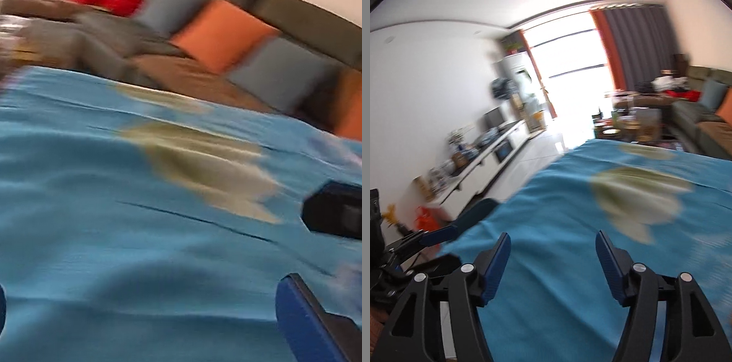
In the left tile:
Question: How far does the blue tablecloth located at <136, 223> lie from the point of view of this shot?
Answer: 22.4 cm

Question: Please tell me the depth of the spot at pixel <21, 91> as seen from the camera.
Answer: 33.2 cm

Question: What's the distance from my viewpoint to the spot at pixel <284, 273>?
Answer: 23.4 cm

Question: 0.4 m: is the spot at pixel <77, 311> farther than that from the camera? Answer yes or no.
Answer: No

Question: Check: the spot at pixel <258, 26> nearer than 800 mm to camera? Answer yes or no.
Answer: No

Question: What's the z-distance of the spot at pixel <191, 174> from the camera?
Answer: 29.1 cm

